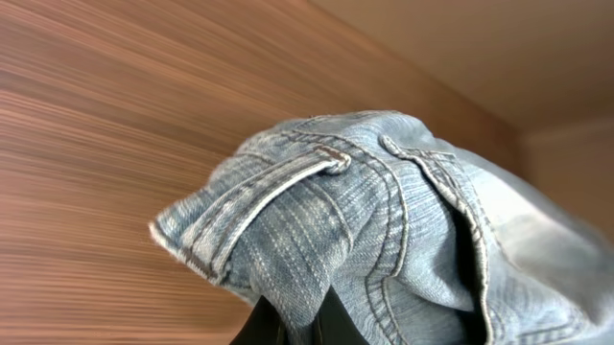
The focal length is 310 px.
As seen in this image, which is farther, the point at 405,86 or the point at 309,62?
the point at 405,86

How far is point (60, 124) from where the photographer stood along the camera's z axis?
0.212 meters

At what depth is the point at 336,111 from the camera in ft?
1.219

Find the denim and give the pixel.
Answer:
(365, 211)

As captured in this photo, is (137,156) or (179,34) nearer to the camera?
(137,156)

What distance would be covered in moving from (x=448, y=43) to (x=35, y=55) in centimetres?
45.8

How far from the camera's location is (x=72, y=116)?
0.217 m

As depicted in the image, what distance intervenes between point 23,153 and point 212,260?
0.195m

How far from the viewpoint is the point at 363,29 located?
42.3cm

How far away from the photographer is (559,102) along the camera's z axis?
0.539 metres

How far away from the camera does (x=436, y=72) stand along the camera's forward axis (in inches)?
19.54

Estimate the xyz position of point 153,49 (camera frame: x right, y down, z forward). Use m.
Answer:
(-0.128, -0.104, 0.264)

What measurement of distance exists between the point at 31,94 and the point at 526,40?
54.1 cm

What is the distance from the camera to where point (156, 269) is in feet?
0.728

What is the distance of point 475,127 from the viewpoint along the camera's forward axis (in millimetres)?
572

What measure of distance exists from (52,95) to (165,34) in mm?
104

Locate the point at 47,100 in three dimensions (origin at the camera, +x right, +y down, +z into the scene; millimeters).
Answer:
(-176, -49, 211)

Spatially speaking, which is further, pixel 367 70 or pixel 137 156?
pixel 367 70
